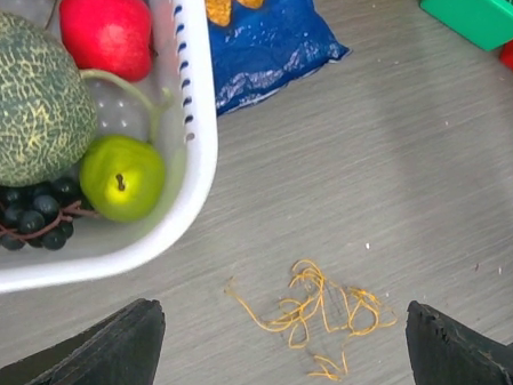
[request] The blue chip bag seen at (273, 45) to the right of fingertips?
[reply] No
[request] In this photo, with respect to the white fruit basket seen at (174, 1), does the blue chip bag seen at (273, 45) appear left or right?
[reply] right
[request] depth check: moving the white fruit basket seen at (174, 1) to the blue chip bag seen at (273, 45), does it go closer to the camera or farther from it?
[reply] farther
